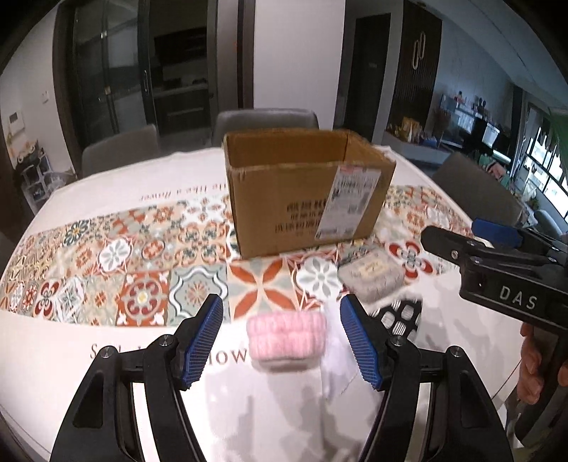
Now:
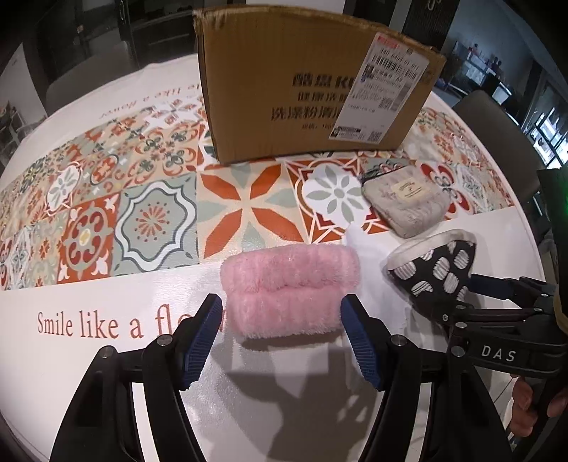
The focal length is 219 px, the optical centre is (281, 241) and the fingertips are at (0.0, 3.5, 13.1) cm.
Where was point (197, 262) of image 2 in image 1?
[230, 322]
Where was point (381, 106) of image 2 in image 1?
[349, 212]
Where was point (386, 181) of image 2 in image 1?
[356, 265]
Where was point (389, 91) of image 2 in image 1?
[353, 201]
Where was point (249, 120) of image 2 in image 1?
[261, 233]
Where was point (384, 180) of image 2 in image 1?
[354, 264]
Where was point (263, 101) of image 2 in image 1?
[269, 221]
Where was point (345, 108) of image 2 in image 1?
[323, 218]
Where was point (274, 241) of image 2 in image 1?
[277, 310]
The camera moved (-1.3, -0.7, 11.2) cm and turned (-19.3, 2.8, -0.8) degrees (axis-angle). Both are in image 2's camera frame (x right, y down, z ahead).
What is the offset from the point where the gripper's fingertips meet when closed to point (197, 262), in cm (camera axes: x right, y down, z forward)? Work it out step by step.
Same point in image 1: (230, 322)
Lens distortion: small
With the camera's turn undone = (230, 322) rotated by (19.3, -2.8, 0.8) degrees = (221, 245)
Shift in x = 221 - 197 = 24 px
Pixels from centre = 221 - 281 = -60 px
Depth = (focal length * move right - pixels from centre * move ahead) / shift = (219 * (-1.3) - (-60) * 11.2) / 24 = (-284.7 - (-672)) / 24 = 387.3 / 24 = 16.1 cm
Right of the camera: about -6.5 cm
Down from the camera: about 1.6 cm
From the fingertips = (right, down, depth) - fingertips = (-6.5, 1.6, 16.1) - (0.0, 3.5, 13.1) = (-6.5, -1.9, 3.0) cm
Between the fingers? no
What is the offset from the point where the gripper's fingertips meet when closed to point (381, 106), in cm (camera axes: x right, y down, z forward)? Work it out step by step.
Same point in image 1: (349, 212)
Lens distortion: too large to triangulate
Depth: about 17.2 cm
Right of the camera: about 10.1 cm
Down from the camera: about -13.6 cm
From the fingertips = (right, down, depth) - fingertips = (10.1, -13.6, 17.2) - (0.0, 3.5, 13.1) = (10.1, -17.1, 4.1) cm
Between the fingers? no
